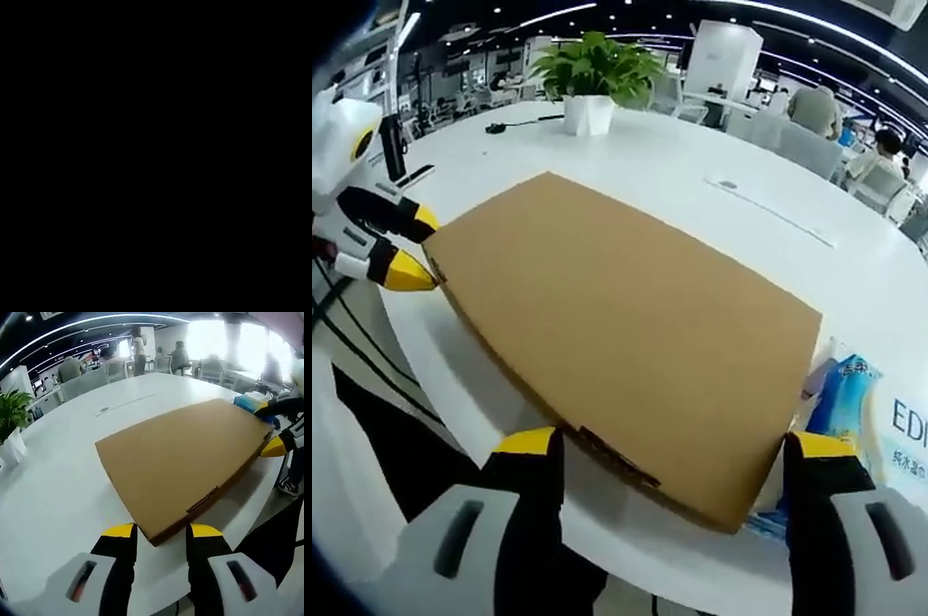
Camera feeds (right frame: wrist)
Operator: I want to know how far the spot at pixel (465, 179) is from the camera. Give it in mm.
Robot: 481mm
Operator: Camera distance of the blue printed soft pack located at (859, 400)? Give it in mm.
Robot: 91mm
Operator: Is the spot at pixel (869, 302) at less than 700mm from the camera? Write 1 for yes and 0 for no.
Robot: 1
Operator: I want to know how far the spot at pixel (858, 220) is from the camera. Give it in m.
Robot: 0.52m
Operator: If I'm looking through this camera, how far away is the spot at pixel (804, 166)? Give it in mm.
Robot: 878mm
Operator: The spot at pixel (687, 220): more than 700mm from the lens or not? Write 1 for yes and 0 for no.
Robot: 0
